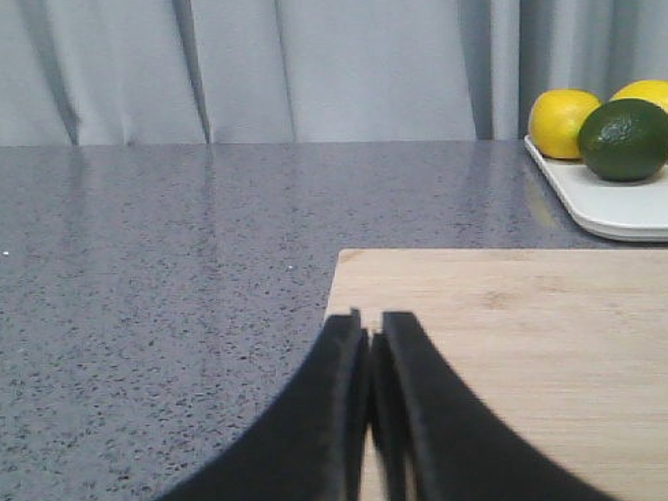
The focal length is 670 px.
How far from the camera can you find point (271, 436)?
0.080m

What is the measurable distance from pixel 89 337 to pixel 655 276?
11.22 inches

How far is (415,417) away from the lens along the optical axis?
8.4cm

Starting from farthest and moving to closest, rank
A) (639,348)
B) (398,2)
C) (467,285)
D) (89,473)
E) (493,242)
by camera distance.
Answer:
(398,2)
(493,242)
(467,285)
(639,348)
(89,473)

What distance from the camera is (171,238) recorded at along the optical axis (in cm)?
46.2

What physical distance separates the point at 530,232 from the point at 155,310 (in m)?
0.243

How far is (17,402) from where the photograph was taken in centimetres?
29.5

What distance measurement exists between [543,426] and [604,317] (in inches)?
3.49

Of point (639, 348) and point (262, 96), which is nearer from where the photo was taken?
point (639, 348)

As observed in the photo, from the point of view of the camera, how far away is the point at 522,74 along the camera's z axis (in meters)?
0.677

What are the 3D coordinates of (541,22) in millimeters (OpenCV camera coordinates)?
(210, -231, 657)

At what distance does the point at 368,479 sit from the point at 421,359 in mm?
115

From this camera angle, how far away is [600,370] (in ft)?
0.866

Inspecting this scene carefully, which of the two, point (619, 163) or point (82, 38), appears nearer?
point (619, 163)

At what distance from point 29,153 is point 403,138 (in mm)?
385

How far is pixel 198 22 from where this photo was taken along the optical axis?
25.45 inches

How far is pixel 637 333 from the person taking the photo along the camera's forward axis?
288 millimetres

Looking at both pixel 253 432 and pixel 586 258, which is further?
pixel 586 258

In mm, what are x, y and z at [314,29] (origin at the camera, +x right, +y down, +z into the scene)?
(-19, -220, 656)

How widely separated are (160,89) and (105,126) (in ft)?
0.240

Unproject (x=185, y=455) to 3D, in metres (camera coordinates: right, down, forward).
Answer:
(-0.054, 0.075, 0.257)

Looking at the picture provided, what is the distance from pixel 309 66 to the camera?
2.204 ft

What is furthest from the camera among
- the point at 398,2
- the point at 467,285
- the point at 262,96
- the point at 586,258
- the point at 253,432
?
the point at 262,96
